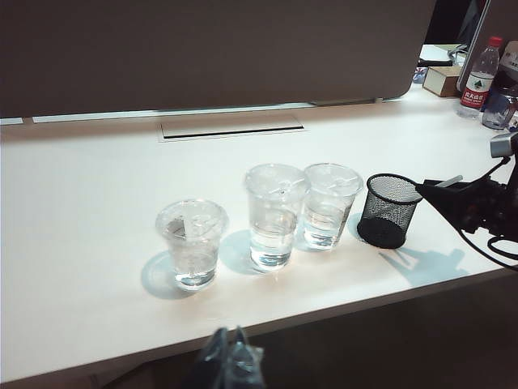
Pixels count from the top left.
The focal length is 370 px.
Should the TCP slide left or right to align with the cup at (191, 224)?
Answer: Left
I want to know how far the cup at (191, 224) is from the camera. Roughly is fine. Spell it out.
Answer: Fifty-one centimetres
